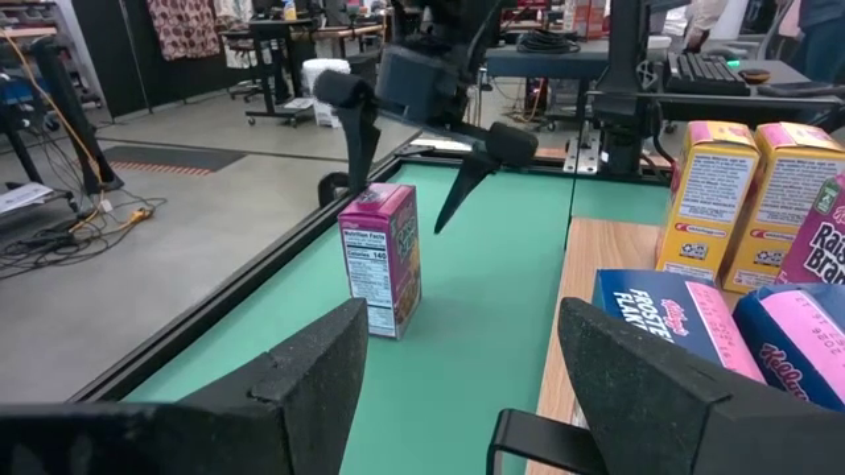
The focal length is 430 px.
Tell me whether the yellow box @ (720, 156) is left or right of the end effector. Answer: Right.
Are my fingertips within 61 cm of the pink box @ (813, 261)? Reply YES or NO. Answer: YES.
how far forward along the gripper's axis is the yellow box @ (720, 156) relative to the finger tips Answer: 8.1 in.
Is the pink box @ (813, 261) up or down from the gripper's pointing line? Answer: Down.
